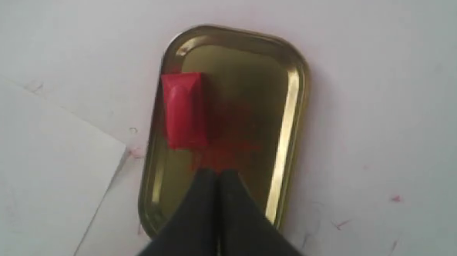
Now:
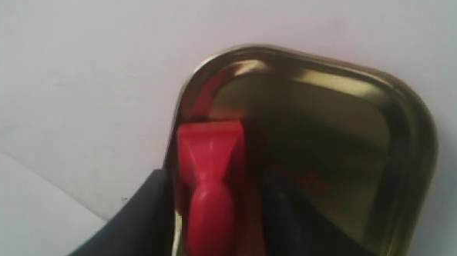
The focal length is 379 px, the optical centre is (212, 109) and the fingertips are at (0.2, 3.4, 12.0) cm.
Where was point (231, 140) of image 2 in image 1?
[192, 78]
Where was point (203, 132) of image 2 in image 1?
[174, 73]
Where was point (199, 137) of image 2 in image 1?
[173, 77]
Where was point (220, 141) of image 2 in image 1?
[185, 78]
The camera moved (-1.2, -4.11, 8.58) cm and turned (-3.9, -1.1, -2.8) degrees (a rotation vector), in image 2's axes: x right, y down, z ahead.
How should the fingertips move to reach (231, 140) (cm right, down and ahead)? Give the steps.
Match in image 1: (192, 78)
Lens distortion: small
With the camera's turn undone = (192, 78) rotated by (3.9, 1.1, 2.8) degrees = (201, 51)
Disparity in y = 51 - 140 = -89 px
Pixels from centre = 51 - 109 = -58 px
Depth = (focal length × move down - pixels from centre × move ahead) / disparity = (379 × (-4.11) - (-58) × 8.58) / (-89) = (-1557.69 - (-497.64)) / (-89) = -1060.05 / (-89) = 11.9 cm
Right of the camera = (x - centre x) × depth / focal length = (231 - 212) × 11.9 / 379 = 0.6 cm
Down from the camera = (y - centre y) × depth / focal length = (140 - 109) × 11.9 / 379 = 1.0 cm
Offset = (right, down, depth) - fingertips = (0.6, 1.0, 11.9) - (0.2, 3.4, 12.0) = (0.4, -2.4, -0.1) cm
Between the fingers? no
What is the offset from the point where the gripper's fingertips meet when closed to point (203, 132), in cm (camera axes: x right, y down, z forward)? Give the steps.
Match in image 1: (174, 73)
Lens distortion: small
With the camera's turn undone = (174, 73) rotated by (3.9, 1.1, 2.8) degrees = (183, 45)
Disparity in y = 45 - 132 = -87 px
Pixels from centre = 45 - 109 = -64 px
Depth = (focal length × move down - pixels from centre × move ahead) / disparity = (379 × (-4.11) - (-64) × 8.58) / (-87) = (-1557.69 - (-549.12)) / (-87) = -1008.57 / (-87) = 11.6 cm
Right of the camera = (x - centre x) × depth / focal length = (203 - 212) × 11.6 / 379 = -0.3 cm
Down from the camera = (y - centre y) × depth / focal length = (132 - 109) × 11.6 / 379 = 0.7 cm
Offset = (right, down, depth) - fingertips = (-0.3, 0.7, 11.6) - (0.2, 3.4, 12.0) = (-0.5, -2.7, -0.4) cm
Between the fingers? no
